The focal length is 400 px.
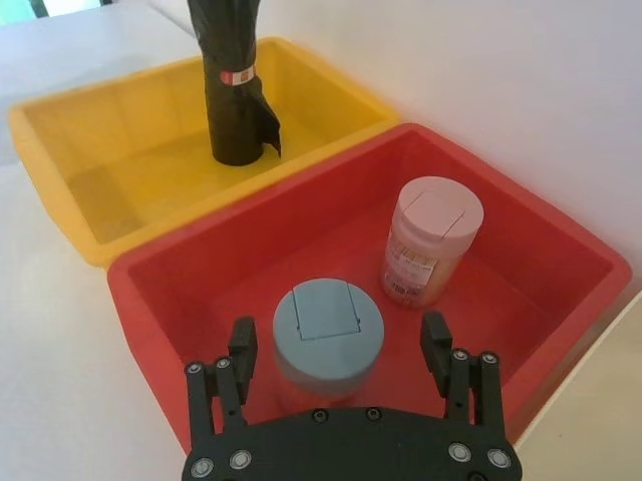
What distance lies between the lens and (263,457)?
0.099 meters

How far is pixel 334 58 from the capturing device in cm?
36.7

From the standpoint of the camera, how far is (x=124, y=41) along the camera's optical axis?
0.508 meters

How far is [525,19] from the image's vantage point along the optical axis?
235mm

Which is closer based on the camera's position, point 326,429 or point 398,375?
point 326,429

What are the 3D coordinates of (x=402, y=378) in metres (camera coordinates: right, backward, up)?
(0.050, -0.245, -0.086)

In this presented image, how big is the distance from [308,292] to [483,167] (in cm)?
17.2

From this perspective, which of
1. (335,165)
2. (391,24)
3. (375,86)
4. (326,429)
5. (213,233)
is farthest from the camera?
(375,86)

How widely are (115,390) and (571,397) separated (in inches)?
10.88

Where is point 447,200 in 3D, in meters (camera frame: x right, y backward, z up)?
(0.073, -0.229, 0.023)

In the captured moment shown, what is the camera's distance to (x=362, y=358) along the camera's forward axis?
164 mm

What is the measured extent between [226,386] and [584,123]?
0.826 ft

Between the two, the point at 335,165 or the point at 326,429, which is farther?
the point at 335,165

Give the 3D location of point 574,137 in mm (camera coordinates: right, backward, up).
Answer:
(160, -248, 65)

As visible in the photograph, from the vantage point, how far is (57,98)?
29.4cm

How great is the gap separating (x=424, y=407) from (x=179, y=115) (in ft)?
1.040

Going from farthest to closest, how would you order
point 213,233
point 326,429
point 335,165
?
1. point 335,165
2. point 213,233
3. point 326,429

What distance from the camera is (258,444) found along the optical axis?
10.4 centimetres

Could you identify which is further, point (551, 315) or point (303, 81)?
point (303, 81)

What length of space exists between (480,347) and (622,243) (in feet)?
0.375

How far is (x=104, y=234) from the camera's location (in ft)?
0.987

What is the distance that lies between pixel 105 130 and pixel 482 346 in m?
0.338

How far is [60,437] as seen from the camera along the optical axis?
21.8 centimetres
